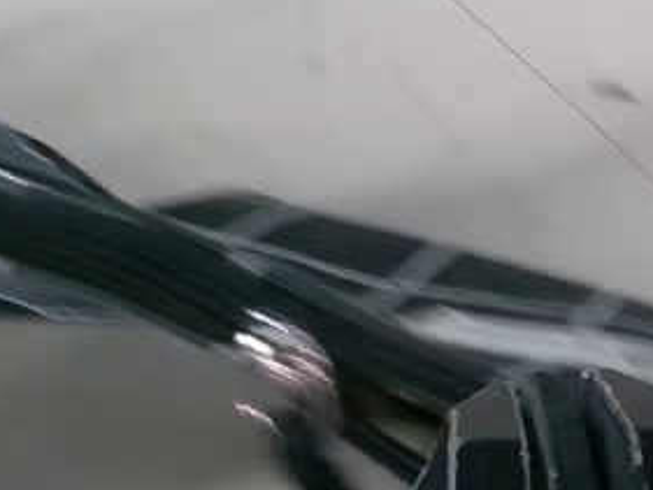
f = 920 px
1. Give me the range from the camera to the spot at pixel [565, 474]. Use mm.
69 mm.
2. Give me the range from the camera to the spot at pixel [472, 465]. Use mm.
70 mm.
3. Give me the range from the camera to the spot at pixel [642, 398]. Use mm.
78 mm.
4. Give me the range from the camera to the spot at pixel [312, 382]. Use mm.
108 mm.
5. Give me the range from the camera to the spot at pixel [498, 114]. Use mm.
288 mm.
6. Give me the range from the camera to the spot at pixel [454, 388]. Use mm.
99 mm.
